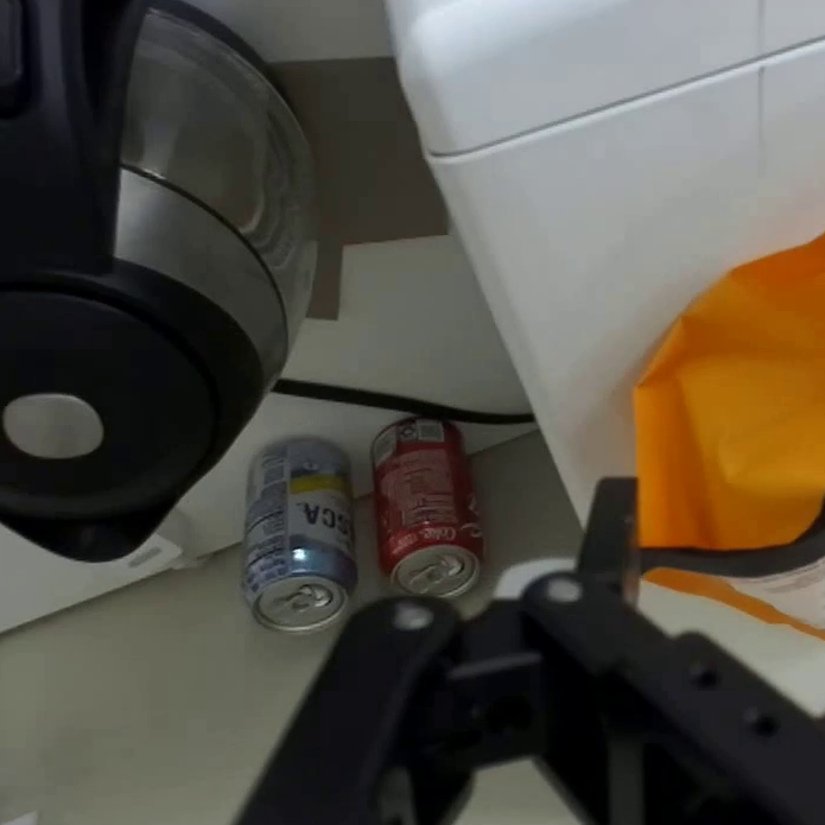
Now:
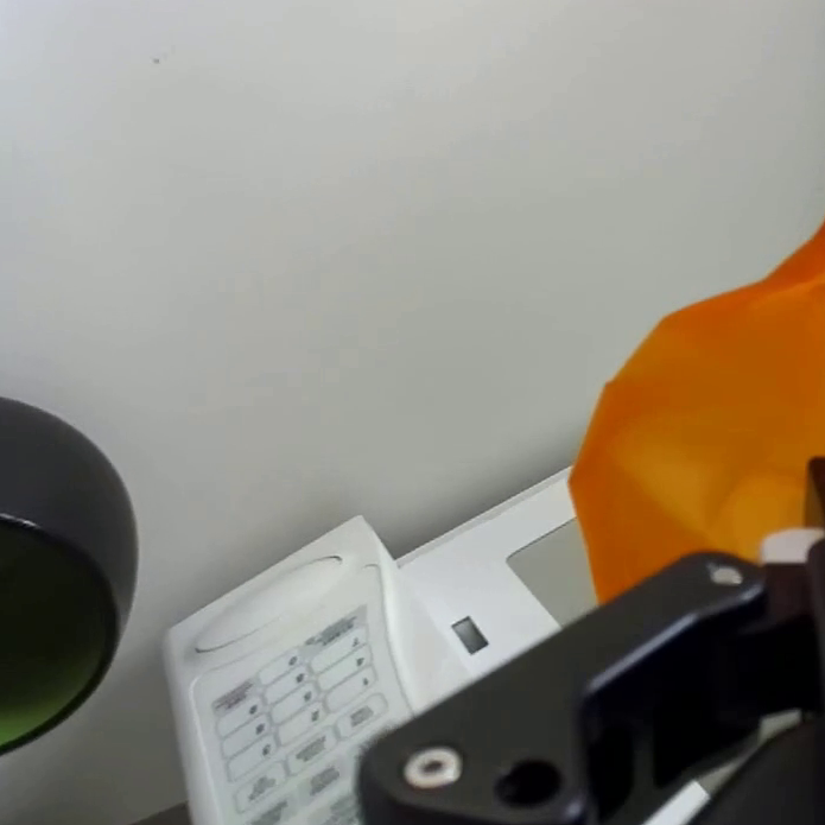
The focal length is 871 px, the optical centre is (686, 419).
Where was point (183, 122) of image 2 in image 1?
out of view
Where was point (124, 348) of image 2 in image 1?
out of view
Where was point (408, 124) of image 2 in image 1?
out of view
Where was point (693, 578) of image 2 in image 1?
on the gripper
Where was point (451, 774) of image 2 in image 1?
on the gripper
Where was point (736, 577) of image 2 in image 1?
on the gripper
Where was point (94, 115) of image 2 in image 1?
out of view
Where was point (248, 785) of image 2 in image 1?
out of view
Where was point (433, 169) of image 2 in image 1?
out of view
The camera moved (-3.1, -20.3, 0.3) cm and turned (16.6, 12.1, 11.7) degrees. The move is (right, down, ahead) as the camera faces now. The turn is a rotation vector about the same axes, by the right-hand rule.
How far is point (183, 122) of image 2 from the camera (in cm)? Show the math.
Same point in image 1: out of view, so can't triangulate
Depth ≈ 33.0 cm
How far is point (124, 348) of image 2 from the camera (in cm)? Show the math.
Same point in image 1: out of view, so can't triangulate
Depth ≈ 34.5 cm
